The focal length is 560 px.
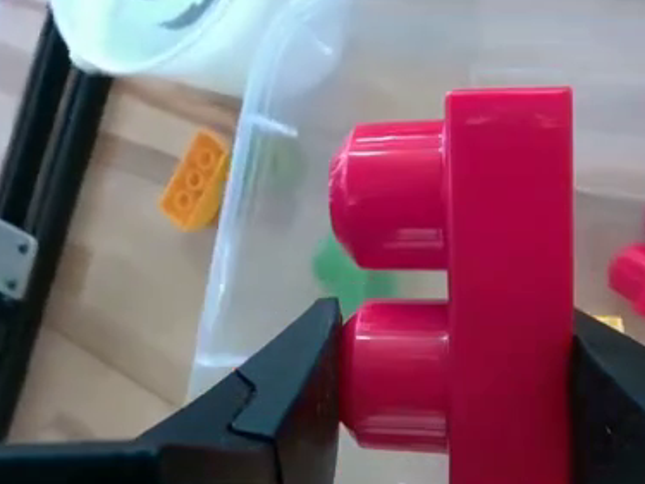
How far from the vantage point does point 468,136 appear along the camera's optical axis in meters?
0.082

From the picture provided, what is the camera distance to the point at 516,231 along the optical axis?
0.081m

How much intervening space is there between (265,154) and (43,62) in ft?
1.142

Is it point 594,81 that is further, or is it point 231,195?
point 594,81

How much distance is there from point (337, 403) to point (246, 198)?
13.4 cm

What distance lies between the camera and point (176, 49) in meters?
0.276

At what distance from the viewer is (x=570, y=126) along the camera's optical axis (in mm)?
79

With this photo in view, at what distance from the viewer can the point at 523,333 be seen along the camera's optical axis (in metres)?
0.082

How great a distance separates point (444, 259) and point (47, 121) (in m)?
0.475

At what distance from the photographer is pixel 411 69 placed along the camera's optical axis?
33.7 cm

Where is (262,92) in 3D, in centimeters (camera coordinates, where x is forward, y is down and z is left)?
(21.7, -5.7, 2.2)

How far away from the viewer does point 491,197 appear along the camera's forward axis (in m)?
0.082

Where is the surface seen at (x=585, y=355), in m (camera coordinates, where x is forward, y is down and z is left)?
(0.077, 0.016, -0.038)

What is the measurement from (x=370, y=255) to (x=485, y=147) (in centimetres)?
2.8

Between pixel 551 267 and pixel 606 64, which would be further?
pixel 606 64

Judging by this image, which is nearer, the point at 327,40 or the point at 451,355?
the point at 451,355

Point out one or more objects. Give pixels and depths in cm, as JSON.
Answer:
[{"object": "red studded plastic block", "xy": [468, 298], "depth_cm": 8.4}]

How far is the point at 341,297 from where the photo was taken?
1.045ft
